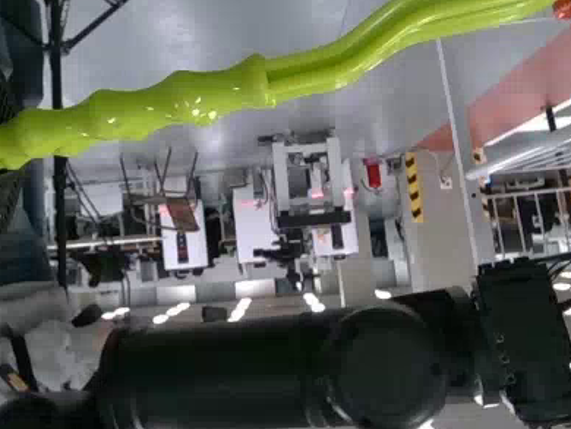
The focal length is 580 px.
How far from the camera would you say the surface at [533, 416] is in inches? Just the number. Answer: 14.7
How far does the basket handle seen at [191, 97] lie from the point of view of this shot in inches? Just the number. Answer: 5.8
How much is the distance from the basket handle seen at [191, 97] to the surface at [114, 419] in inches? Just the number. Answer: 13.1
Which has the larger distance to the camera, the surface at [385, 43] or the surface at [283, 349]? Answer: surface at [283, 349]
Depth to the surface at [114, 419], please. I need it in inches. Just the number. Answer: 16.3
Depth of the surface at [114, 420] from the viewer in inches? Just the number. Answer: 16.3
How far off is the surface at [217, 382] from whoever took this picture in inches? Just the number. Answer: 15.6
